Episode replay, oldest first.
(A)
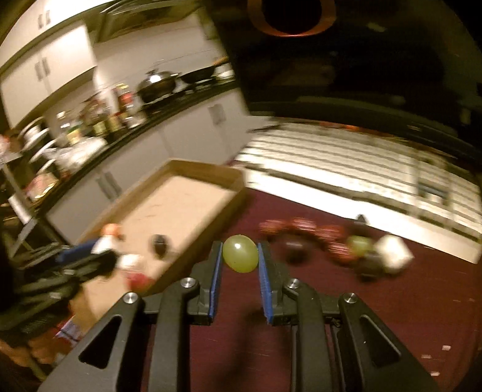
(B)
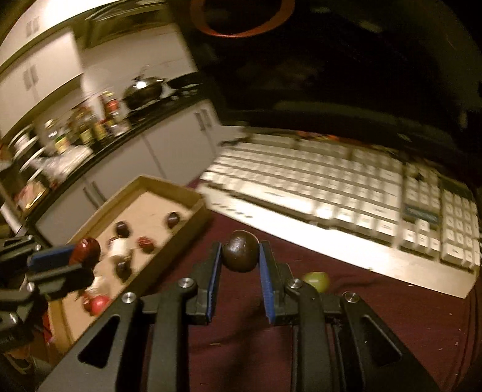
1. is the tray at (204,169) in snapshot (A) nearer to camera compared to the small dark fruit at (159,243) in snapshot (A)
No
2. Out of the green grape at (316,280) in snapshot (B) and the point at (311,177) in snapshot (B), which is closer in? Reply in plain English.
The green grape at (316,280) in snapshot (B) is nearer.
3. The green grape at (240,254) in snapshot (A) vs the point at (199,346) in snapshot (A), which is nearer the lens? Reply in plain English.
The green grape at (240,254) in snapshot (A) is the nearer one.
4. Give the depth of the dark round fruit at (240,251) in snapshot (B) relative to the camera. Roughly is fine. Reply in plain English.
Roughly 0.11 m.
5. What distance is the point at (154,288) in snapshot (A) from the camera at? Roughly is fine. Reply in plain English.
It's roughly 0.16 m from the lens.
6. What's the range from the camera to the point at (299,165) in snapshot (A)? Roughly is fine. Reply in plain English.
It's roughly 0.27 m from the lens.
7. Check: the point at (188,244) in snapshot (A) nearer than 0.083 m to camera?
No
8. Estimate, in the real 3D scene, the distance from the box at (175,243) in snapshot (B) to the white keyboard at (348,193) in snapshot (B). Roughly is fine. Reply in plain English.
About 0.21 m apart.
